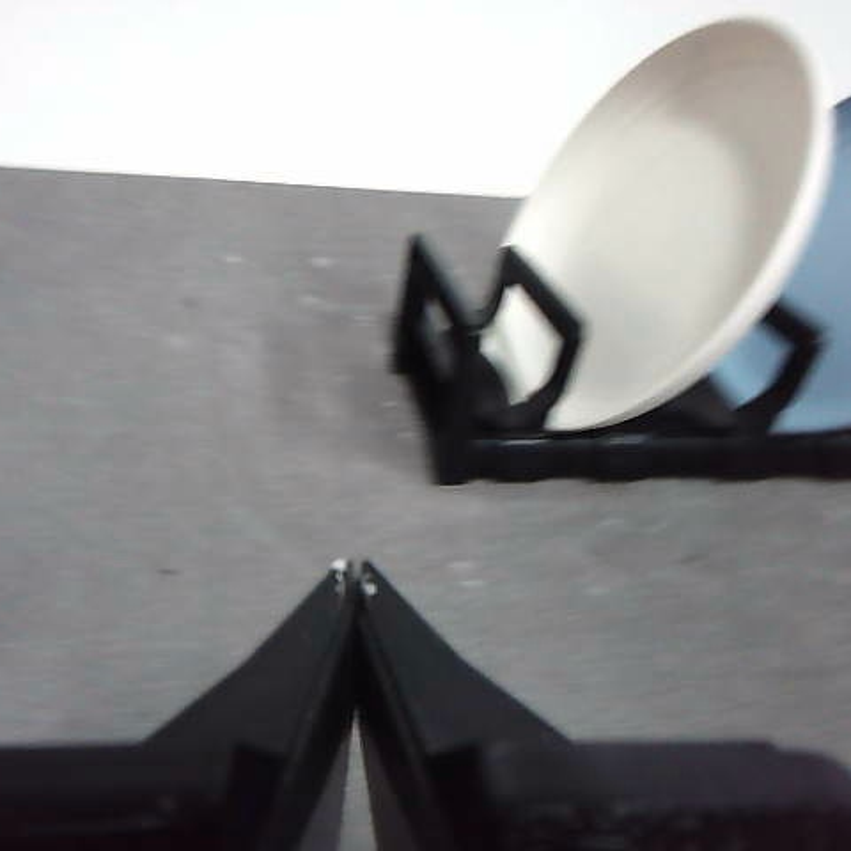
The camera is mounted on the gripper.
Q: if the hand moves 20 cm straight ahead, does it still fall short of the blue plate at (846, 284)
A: Yes
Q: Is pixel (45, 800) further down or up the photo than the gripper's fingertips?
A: Down
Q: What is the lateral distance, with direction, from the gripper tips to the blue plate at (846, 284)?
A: Right by 25.6 cm
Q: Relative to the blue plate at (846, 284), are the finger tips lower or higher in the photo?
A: Lower
